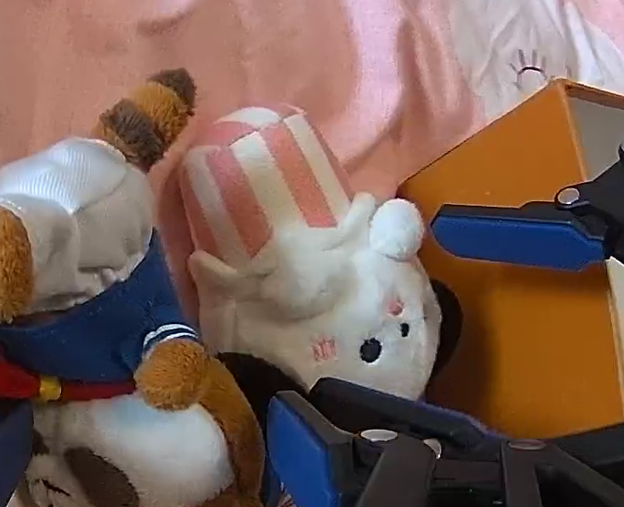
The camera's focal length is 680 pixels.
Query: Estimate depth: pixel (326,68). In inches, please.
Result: About 11.1 in
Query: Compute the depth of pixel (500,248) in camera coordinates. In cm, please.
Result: About 21.0 cm
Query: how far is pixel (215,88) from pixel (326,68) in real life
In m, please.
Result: About 0.066 m
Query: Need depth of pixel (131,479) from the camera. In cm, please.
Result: About 14.1 cm
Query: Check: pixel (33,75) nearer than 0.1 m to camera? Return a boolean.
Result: False
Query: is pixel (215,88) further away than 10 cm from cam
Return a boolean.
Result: True
